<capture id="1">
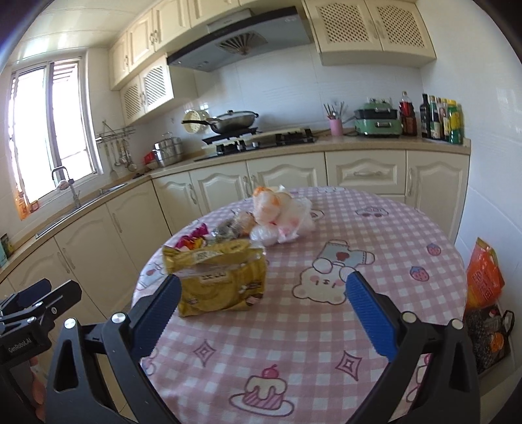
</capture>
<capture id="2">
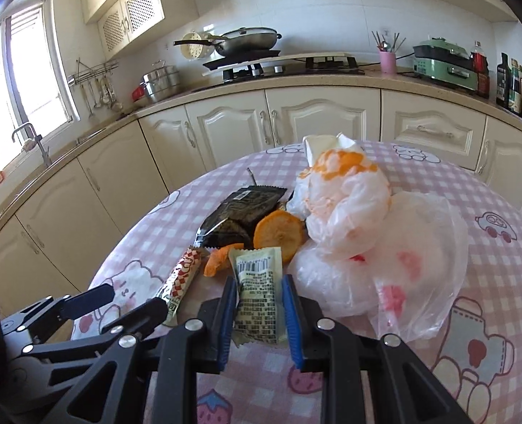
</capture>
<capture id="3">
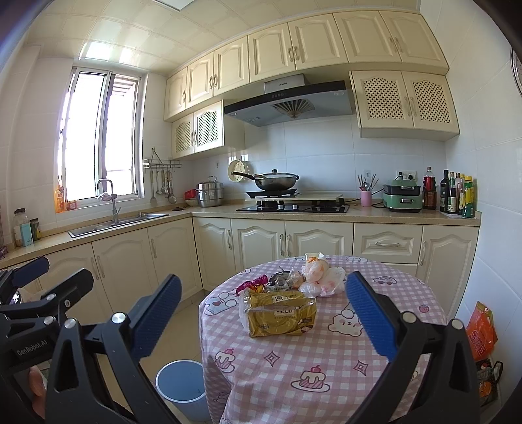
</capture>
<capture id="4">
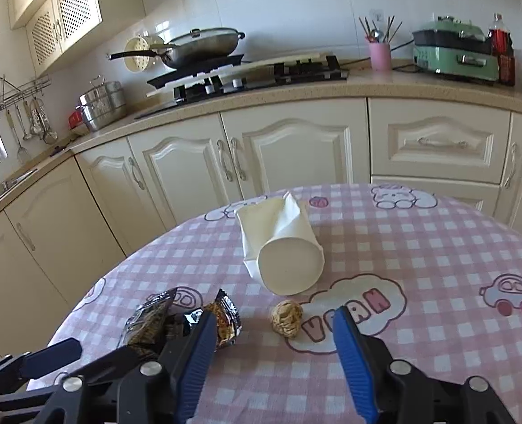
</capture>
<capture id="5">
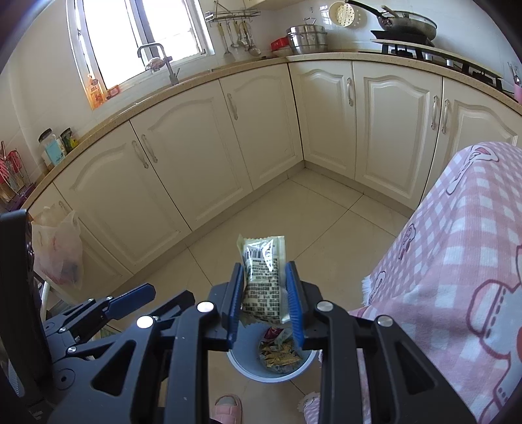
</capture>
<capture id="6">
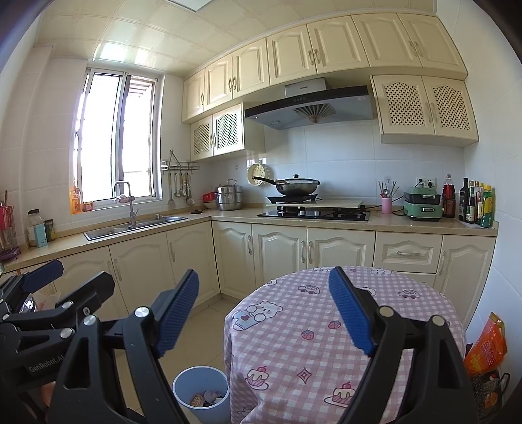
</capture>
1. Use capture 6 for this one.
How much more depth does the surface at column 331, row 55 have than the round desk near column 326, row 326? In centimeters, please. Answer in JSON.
{"result_cm": 59.8}
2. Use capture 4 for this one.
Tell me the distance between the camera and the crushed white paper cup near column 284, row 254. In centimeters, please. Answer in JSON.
{"result_cm": 20.1}
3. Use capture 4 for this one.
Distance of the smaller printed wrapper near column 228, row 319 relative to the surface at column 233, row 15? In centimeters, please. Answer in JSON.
{"result_cm": 133.2}
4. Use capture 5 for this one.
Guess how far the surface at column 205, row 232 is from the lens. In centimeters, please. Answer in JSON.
{"result_cm": 110.7}
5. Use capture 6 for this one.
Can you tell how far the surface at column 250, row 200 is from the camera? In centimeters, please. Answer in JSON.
{"result_cm": 206.2}
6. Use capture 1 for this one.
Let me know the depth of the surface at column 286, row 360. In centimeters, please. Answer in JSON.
{"result_cm": 15.2}
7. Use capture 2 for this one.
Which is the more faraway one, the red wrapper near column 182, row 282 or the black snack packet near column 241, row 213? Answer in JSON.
{"result": "black snack packet"}
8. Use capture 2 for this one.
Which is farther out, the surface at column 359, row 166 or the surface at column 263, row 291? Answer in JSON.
{"result": "surface at column 263, row 291"}
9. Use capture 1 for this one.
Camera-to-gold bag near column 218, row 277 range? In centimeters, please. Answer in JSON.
{"result_cm": 21.4}
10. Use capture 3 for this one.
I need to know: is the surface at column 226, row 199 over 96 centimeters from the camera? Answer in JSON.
{"result": true}
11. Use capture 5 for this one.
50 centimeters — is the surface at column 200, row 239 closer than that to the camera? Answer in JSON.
{"result": false}
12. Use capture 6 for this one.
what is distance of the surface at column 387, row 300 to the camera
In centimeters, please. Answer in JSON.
{"result_cm": 42.3}
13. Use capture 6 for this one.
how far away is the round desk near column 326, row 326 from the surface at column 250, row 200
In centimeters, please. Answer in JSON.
{"result_cm": 175.8}
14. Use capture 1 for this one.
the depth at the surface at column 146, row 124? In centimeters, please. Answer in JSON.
{"result_cm": 174.8}
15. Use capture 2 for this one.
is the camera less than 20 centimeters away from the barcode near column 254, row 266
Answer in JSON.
{"result": true}
